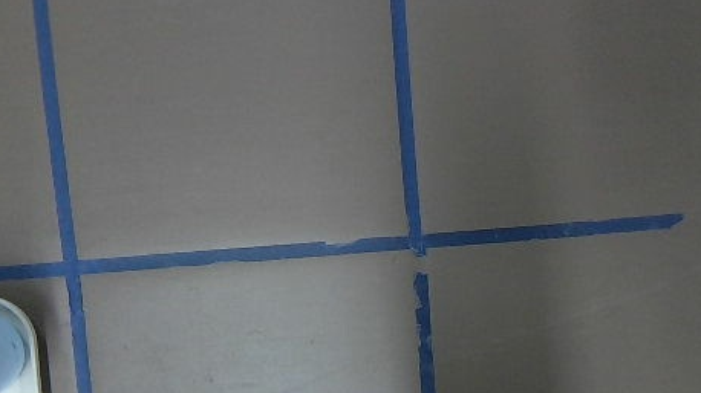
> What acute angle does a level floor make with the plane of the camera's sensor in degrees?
2°
